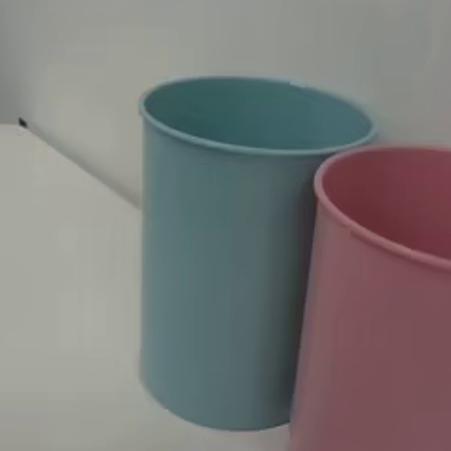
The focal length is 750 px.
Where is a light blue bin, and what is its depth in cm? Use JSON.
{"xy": [232, 266], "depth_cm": 48.1}
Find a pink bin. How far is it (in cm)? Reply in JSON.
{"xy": [442, 379], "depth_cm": 36.8}
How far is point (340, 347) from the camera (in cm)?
40.1
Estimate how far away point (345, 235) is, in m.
0.373
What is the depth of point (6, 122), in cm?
110.8
